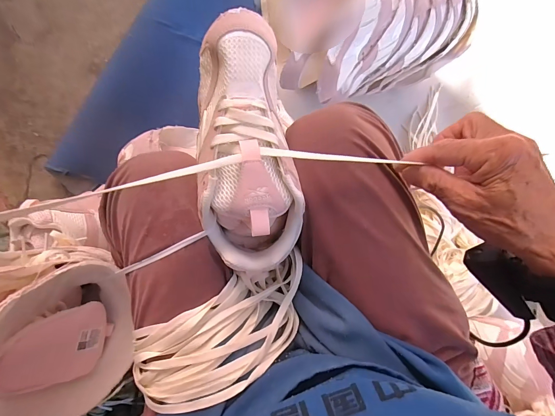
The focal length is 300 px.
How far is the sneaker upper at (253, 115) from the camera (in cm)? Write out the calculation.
Endpoints: (220, 16), (264, 272)
Actual size: about 24.8 cm
Size in the image = sqrt((264 - 220)^2 + (272 - 16)^2) = 260 px
Distance from the camera = focal length * actual size / size in the image = 300 * 24.8 / 260 = 28.6 cm
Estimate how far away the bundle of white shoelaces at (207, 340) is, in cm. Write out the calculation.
Endpoints: (133, 375), (301, 276)
Actual size: about 19.9 cm
Size in the image = sqrt((301 - 133)^2 + (375 - 276)^2) = 195 px
Distance from the camera = focal length * actual size / size in the image = 300 * 19.9 / 195 = 30.6 cm
